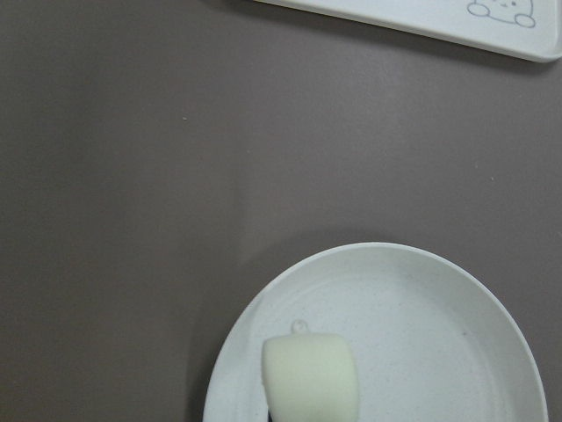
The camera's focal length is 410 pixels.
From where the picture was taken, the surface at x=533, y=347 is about 276mm away.
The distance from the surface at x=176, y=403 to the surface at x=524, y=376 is 209mm.
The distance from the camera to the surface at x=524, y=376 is 246mm.
